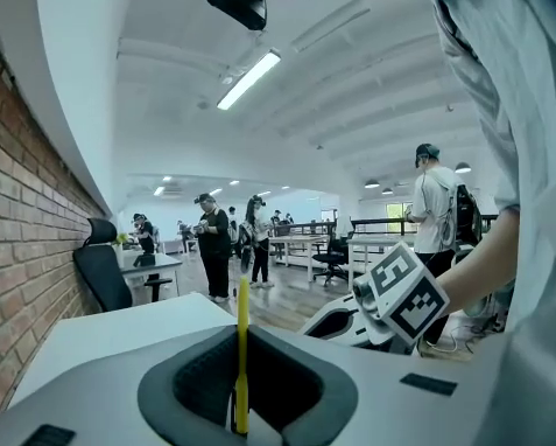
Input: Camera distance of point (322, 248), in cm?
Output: around 366 cm
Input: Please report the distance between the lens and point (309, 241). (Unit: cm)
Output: around 330 cm
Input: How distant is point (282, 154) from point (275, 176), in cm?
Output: around 65 cm
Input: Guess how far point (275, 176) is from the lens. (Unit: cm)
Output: around 444 cm
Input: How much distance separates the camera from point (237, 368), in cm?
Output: around 8 cm
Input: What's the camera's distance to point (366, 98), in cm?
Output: around 336 cm
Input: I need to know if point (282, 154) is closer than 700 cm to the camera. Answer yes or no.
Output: yes
